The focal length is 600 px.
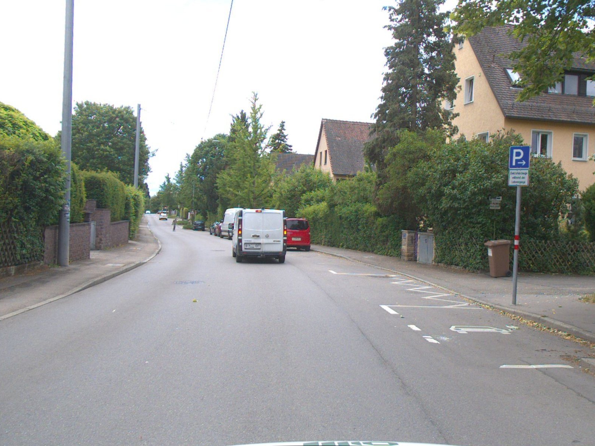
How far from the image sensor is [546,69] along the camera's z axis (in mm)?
11423

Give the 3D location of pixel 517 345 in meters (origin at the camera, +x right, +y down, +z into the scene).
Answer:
(2.95, 1.57, 7.97)

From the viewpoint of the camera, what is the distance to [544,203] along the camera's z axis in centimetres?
1929

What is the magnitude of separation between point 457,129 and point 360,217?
6653mm

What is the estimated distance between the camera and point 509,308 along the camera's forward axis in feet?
36.4

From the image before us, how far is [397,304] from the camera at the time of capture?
1200 cm

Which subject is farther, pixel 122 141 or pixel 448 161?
pixel 122 141

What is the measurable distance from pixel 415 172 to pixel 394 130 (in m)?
3.61

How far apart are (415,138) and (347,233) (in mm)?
10824

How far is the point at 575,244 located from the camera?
19.8 metres

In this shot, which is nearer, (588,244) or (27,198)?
(27,198)

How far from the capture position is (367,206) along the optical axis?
2937 cm

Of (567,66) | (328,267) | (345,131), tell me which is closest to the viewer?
(567,66)

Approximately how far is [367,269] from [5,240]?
11.6m

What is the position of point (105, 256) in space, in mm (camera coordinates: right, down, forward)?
(-8160, 1344, 25937)

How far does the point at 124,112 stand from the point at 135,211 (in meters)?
22.4

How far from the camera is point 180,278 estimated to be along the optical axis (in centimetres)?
1738

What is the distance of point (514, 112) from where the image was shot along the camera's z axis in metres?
26.3

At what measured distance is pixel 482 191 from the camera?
18.5 metres

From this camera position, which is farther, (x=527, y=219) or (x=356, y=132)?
(x=356, y=132)

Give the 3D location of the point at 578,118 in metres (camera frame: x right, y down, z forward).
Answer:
(12.84, -4.54, 26.93)

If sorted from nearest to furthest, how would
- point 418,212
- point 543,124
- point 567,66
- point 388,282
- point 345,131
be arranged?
1. point 567,66
2. point 388,282
3. point 418,212
4. point 543,124
5. point 345,131

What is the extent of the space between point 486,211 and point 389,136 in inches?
288
